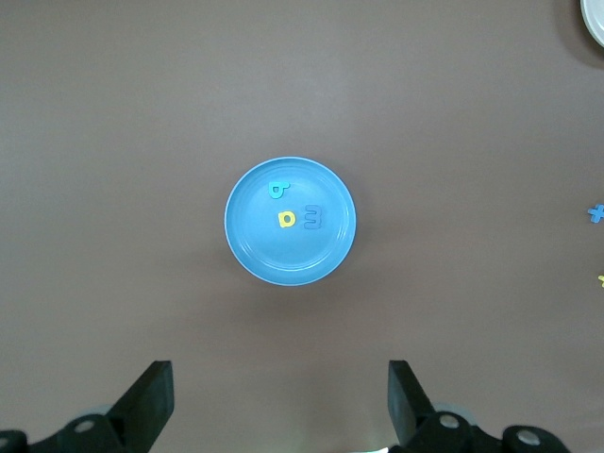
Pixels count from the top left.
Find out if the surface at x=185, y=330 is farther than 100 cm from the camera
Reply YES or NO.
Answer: NO
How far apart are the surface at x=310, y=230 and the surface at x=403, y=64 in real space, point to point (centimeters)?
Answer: Roughly 28.2 cm
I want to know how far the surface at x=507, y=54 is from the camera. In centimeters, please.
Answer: Roughly 53.5 cm
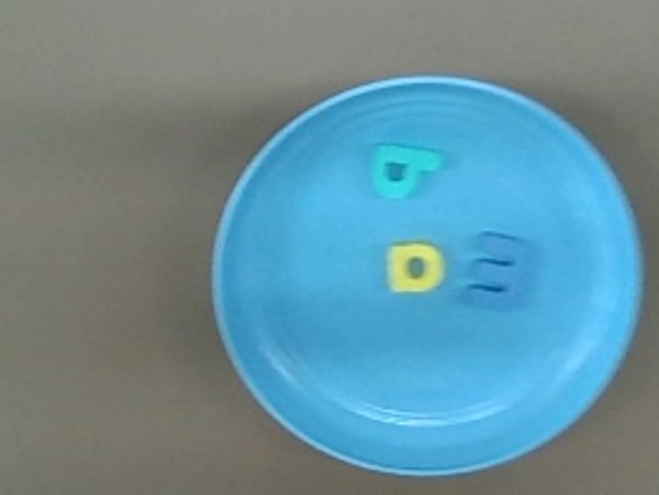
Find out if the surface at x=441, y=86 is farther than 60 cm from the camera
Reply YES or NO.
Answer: NO
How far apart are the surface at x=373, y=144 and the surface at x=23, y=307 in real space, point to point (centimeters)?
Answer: Roughly 19.2 cm
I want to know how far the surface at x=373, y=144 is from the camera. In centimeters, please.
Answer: Roughly 45.2 cm
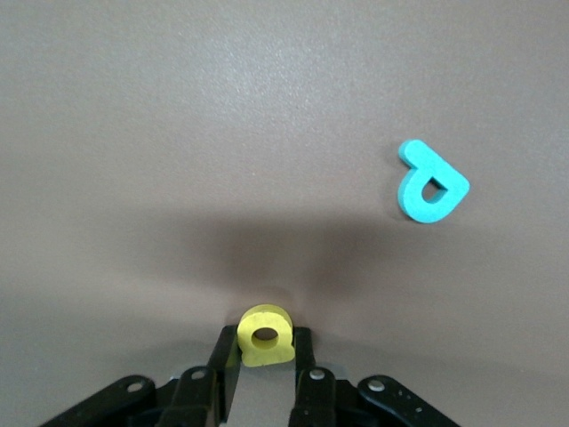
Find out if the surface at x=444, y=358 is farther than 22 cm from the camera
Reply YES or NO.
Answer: NO
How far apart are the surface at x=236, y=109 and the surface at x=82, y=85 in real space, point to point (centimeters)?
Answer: Roughly 6.4 cm
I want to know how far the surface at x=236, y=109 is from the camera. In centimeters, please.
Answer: Roughly 14.1 cm
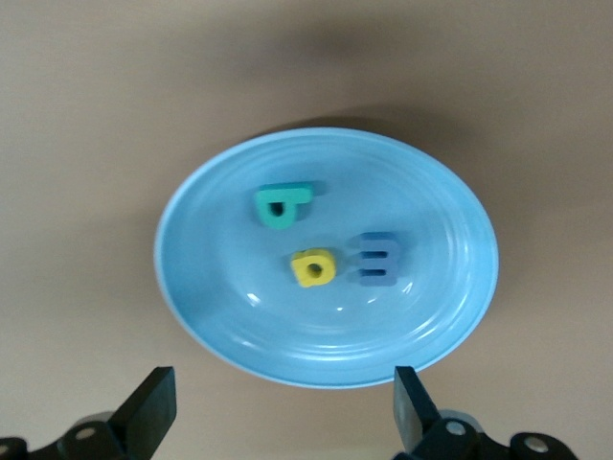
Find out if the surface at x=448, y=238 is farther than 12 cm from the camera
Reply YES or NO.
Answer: YES
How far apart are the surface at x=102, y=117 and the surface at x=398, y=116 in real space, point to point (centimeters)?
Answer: Roughly 15.3 cm
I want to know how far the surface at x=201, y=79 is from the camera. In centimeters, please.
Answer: Roughly 18.0 cm
